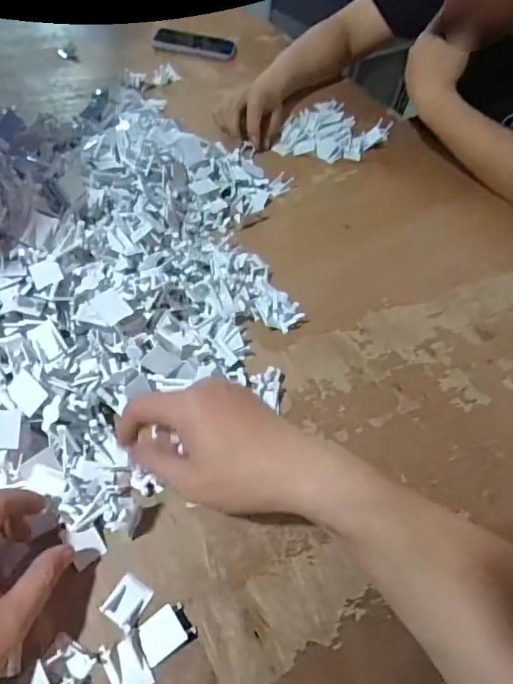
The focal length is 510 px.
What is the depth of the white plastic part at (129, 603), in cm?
34.1
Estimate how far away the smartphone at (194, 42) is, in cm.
92.3
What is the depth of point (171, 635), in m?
0.321
